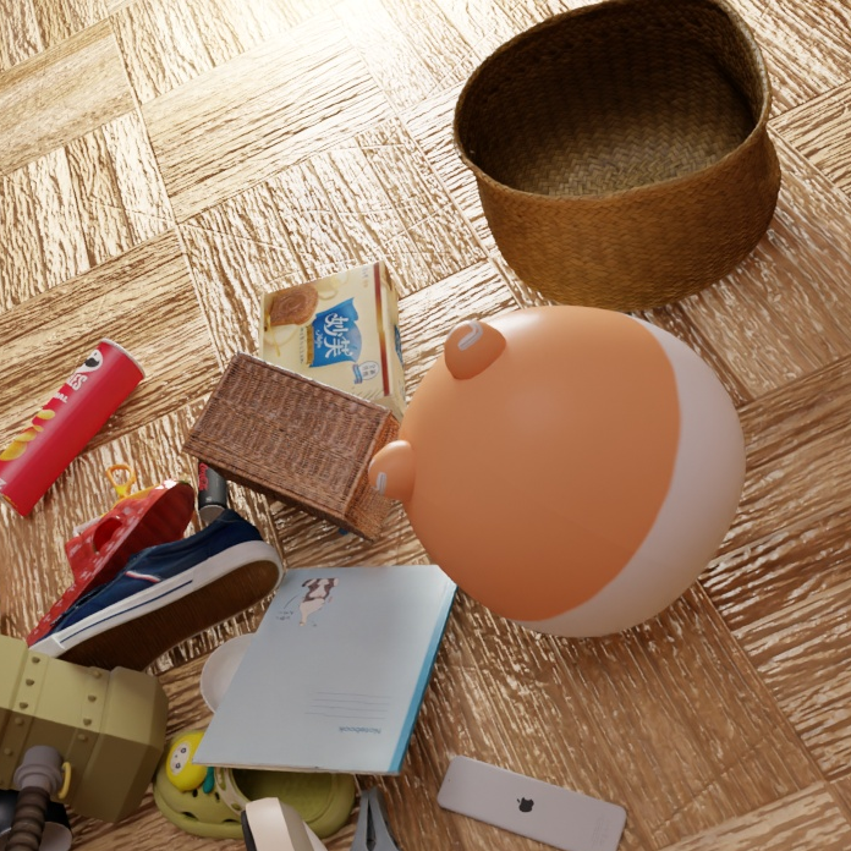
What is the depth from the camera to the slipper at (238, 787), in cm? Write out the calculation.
Edges: (159, 767), (344, 825)
True span across the view ≈ 16.4 cm
Span in pixels = √((344 - 159)² + (825 - 767)²) = 194 px
Focal length ≈ 1120 px
Distance from the camera = focal length · true span / span in pixels = 1120 · 16.4 / 194 = 94.7 cm
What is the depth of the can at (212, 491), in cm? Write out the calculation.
Edges: (202, 462), (202, 528)
True span across the view ≈ 7.0 cm
Span in pixels = 528 - 462 = 66 px
Distance from the camera = focal length · true span / span in pixels = 1120 · 7.0 / 66 = 118.8 cm
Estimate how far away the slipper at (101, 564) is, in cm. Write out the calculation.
Edges: (29, 633), (193, 515)
True span across the view ≈ 20.5 cm
Span in pixels = √((193 - 29)² + (633 - 515)²) = 202 px
Distance from the camera = focal length · true span / span in pixels = 1120 · 20.5 / 202 = 113.7 cm
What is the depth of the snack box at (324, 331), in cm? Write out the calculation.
Edges: (380, 262), (380, 405)
True span across the view ≈ 15.7 cm
Span in pixels = 405 - 262 = 143 px
Distance from the camera = focal length · true span / span in pixels = 1120 · 15.7 / 143 = 123.0 cm
